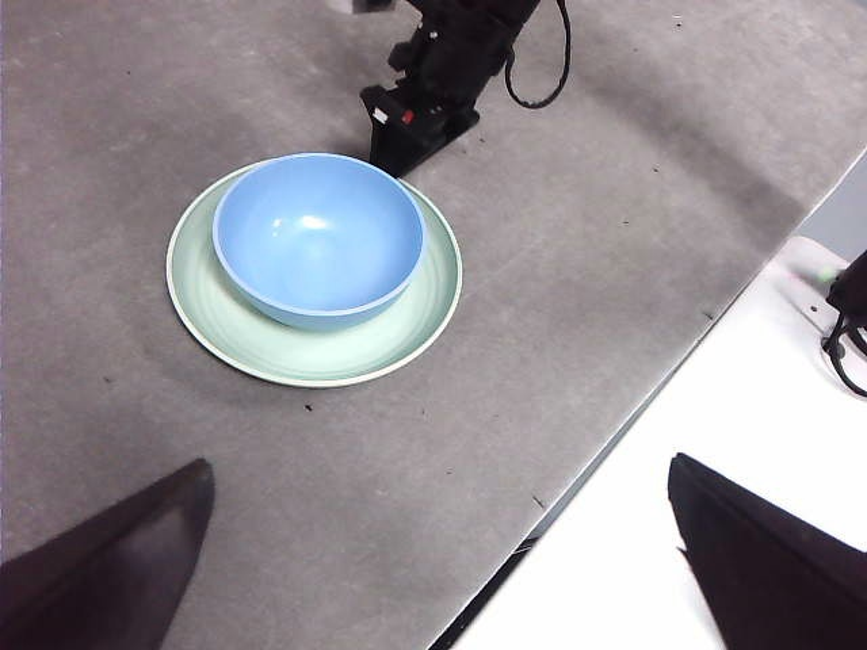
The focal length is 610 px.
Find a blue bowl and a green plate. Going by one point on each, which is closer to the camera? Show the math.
Blue bowl: pixel (320, 233), depth ~ 45.8 cm
Green plate: pixel (278, 352), depth ~ 40.6 cm
Compare the depths: 40.6 < 45.8
Closer to the camera: green plate
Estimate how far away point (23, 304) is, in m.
0.402
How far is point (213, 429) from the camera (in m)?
0.378
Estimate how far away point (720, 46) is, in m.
0.709
